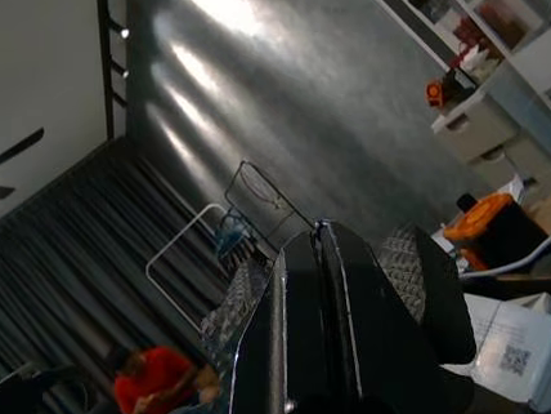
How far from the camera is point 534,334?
305 millimetres

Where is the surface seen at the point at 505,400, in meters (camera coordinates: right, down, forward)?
(0.141, 0.117, 0.327)

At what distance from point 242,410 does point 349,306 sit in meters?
0.020

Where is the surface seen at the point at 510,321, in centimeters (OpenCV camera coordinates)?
(14.4, 6.9, 32.4)

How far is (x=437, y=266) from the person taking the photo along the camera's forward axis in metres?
0.093

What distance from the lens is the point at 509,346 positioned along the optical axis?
31.6 cm

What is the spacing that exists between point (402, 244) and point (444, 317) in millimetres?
18

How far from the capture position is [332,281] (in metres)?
0.080

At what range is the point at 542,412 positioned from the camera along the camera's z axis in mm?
318

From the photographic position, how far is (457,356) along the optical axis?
0.087m

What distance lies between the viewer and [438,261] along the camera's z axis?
94 millimetres

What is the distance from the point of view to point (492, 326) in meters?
0.335

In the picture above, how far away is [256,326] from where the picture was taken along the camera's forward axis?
0.264 feet

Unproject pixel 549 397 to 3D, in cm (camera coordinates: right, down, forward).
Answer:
(15.0, 10.4, 29.3)
